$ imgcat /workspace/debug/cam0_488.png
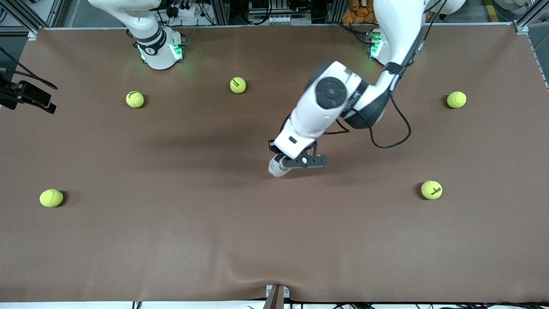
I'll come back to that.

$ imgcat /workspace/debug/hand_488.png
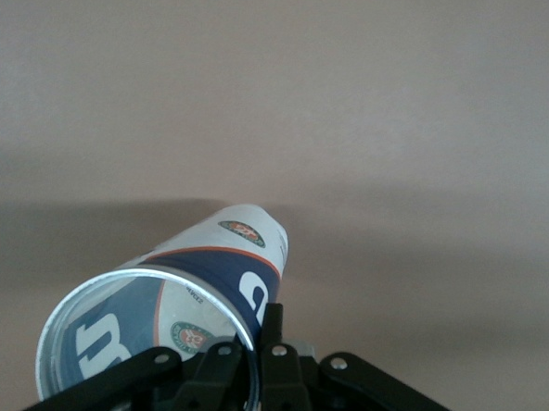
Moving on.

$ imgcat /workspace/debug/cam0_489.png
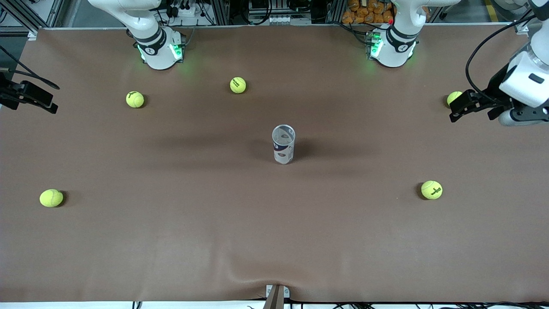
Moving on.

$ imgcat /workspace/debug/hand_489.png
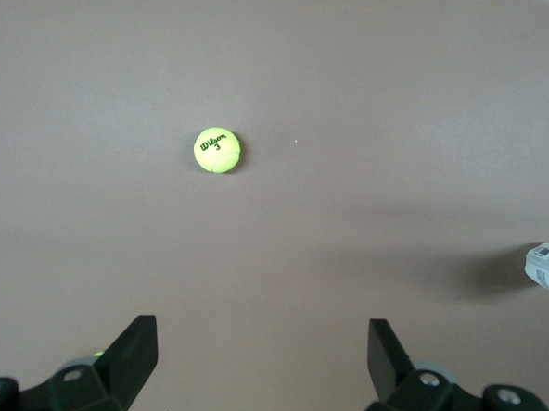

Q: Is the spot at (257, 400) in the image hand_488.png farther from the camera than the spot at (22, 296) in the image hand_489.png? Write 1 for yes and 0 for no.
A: 0
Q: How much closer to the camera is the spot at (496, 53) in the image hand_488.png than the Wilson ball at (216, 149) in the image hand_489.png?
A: 123mm
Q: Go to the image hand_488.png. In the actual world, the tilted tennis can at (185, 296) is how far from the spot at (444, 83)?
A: 364mm
